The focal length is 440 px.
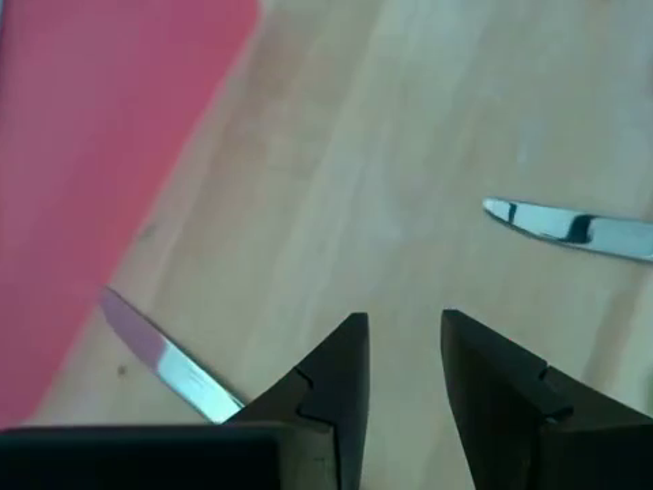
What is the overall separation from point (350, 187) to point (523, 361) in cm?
13.2

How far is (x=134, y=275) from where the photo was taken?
20.6cm

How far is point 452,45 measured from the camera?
194 mm

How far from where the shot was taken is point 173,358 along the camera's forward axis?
199mm

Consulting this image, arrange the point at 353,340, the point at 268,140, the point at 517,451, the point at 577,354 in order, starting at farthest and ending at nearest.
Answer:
the point at 268,140
the point at 577,354
the point at 353,340
the point at 517,451

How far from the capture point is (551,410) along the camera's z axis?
58 mm

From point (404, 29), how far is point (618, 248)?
0.133 metres

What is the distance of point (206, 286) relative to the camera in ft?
0.660

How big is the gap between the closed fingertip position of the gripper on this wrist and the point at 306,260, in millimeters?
92

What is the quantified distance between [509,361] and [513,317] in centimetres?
11.7

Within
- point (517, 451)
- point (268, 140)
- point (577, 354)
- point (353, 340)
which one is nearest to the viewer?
point (517, 451)

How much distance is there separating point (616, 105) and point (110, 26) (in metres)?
0.234

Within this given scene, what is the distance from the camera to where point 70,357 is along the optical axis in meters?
0.207

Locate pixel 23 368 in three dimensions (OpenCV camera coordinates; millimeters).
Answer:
(-136, 56, 207)

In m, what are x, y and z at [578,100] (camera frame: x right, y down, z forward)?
(0.110, -0.063, 0.184)

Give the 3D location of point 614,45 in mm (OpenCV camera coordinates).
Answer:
(126, -87, 183)

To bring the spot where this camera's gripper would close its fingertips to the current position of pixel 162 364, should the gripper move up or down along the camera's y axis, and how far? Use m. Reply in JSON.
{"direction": "down", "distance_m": 0.033}

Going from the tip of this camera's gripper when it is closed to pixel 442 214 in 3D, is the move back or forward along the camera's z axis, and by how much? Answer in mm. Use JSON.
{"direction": "forward", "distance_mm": 80}

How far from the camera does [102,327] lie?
20.6 cm

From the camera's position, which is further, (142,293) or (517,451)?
(142,293)

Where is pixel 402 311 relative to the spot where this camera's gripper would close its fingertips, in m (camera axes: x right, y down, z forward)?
(0.014, 0.008, 0.079)

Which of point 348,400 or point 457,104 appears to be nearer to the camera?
point 348,400

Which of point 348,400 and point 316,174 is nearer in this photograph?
point 348,400

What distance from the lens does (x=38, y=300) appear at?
20.9cm

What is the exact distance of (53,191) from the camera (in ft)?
0.701

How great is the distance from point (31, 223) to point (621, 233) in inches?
10.32

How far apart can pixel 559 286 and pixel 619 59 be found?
103 mm
